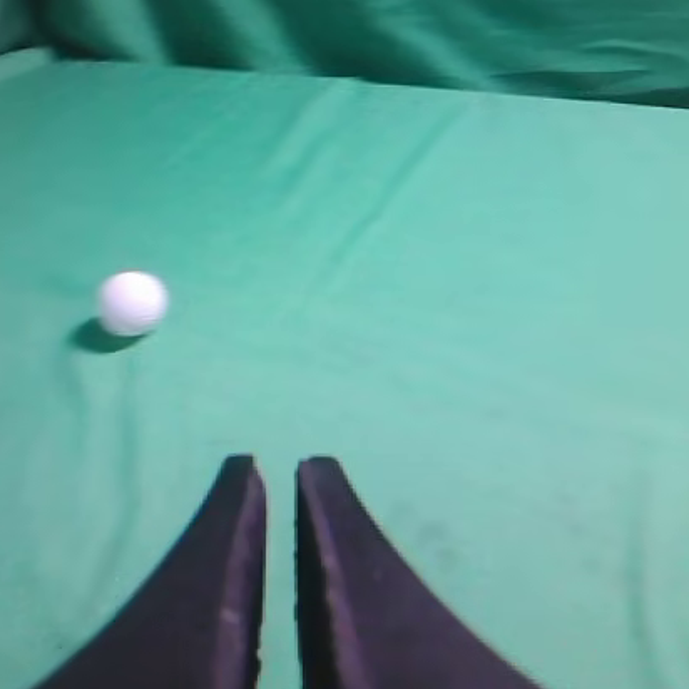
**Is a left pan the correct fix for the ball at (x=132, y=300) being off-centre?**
yes

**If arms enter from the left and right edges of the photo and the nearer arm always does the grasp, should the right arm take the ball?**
no

